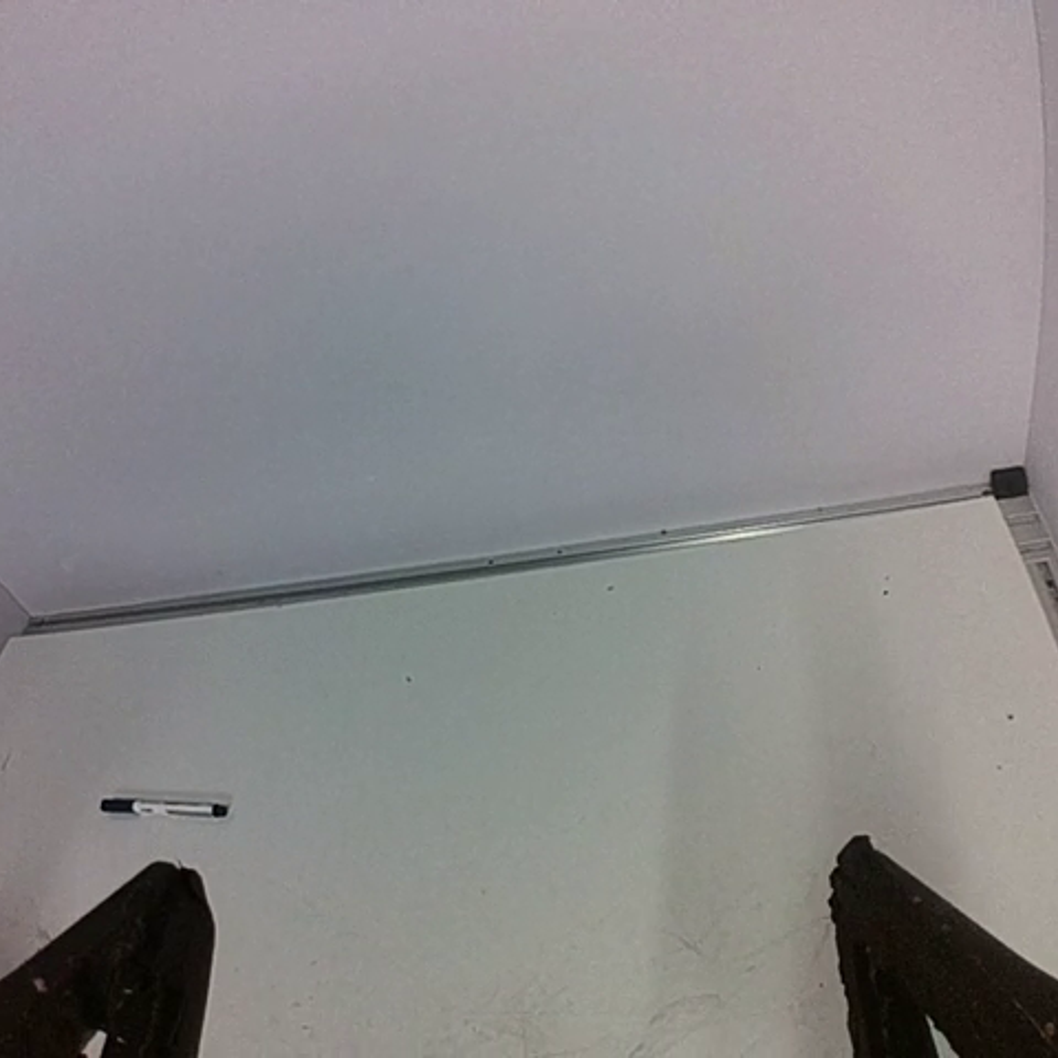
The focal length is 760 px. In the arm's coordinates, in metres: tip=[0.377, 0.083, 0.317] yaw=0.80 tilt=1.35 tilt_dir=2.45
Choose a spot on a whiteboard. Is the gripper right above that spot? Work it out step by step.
Whiteboard: at (545, 814)
Where the gripper would land: below the picture
Gap right in the picture ≈ -0.086 m
Gap up in the picture ≈ 0.198 m
Picture right, in the arm's axes = (cos(yaw), sin(yaw)) = (cos(0.80), sin(0.80)) = (0.697, 0.717)
Picture up, in the arm's axes = (-sin(yaw), cos(yaw)) = (-0.717, 0.697)
Move = gap right × picture right + gap up × picture up = -0.086 × (0.697, 0.717) + 0.198 × (-0.717, 0.697) = (-0.202, 0.076) m
New position = tip + move = (0.377, 0.083) + (-0.202, 0.076) = (0.175, 0.159) m
Length of the move = √((-0.202)² + 0.076²) = 0.216 m
Lined up (within 0.02 m)? 0.216 ≥ 0.02, so no
